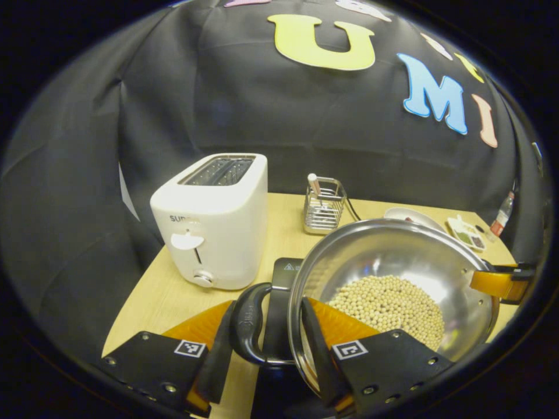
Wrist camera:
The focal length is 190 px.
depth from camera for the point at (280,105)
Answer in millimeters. 430 mm
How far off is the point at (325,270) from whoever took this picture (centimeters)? 19.3 cm
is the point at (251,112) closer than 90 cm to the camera yep
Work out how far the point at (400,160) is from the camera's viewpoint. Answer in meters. 0.499 m
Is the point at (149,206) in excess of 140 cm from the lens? nope
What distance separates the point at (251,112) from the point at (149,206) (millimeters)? 530 mm
